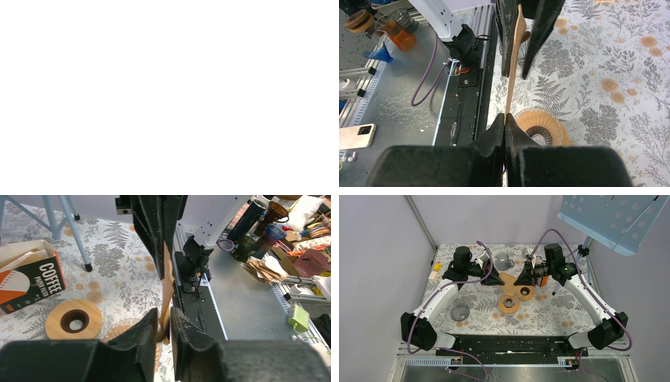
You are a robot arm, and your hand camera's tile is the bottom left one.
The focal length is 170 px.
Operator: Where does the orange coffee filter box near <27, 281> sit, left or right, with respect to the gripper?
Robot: left
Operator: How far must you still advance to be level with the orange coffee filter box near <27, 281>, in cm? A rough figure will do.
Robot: about 16 cm
